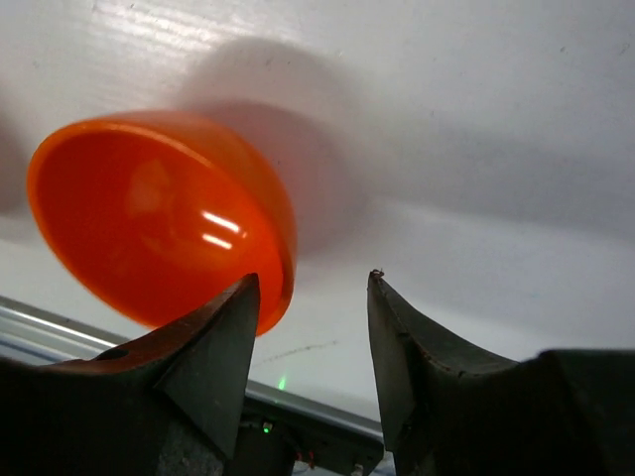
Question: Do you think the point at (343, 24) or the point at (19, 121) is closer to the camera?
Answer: the point at (343, 24)

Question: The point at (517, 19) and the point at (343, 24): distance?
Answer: 6 centimeters

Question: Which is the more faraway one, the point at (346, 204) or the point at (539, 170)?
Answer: the point at (346, 204)

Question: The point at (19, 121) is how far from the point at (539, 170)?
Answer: 26 centimeters

